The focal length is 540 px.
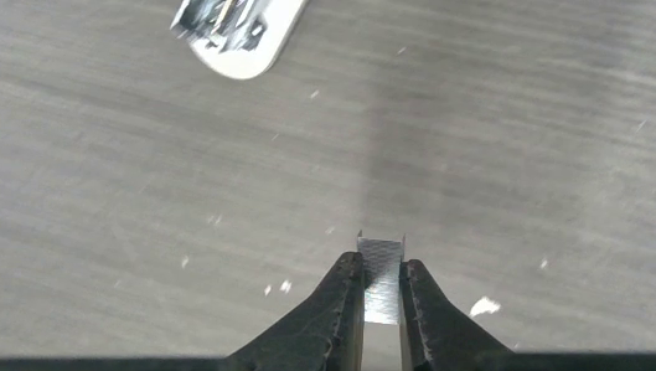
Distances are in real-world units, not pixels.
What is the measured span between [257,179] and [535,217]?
0.326 ft

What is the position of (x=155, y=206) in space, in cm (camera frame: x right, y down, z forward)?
(-6.5, 0.8, 21.3)

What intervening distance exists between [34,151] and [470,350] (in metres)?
0.196

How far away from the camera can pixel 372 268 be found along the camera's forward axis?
14.5cm

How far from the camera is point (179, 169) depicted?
0.206 metres

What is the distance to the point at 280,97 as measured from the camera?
18.8 cm

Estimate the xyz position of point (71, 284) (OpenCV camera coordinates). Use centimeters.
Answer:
(-10.5, 4.1, 23.3)

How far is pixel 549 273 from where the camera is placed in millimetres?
181

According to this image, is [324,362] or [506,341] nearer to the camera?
[324,362]

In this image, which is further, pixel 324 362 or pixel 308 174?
pixel 308 174

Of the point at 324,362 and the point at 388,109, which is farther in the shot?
the point at 388,109

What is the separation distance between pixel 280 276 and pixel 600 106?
0.421 feet

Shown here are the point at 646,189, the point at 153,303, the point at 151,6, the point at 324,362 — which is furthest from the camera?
the point at 153,303

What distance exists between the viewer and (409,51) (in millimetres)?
172

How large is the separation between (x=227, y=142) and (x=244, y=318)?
0.233 ft

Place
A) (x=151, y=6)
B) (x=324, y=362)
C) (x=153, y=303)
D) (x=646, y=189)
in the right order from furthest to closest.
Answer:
(x=153, y=303) > (x=151, y=6) > (x=646, y=189) > (x=324, y=362)

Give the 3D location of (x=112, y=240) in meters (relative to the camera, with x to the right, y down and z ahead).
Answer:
(-0.084, 0.022, 0.222)

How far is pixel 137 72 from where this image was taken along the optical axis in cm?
19.9

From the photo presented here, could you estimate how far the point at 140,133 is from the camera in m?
0.205

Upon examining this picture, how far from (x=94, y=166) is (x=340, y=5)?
0.112 m

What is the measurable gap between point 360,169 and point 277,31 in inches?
2.07

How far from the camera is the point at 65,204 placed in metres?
0.222

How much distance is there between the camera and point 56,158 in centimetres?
21.7
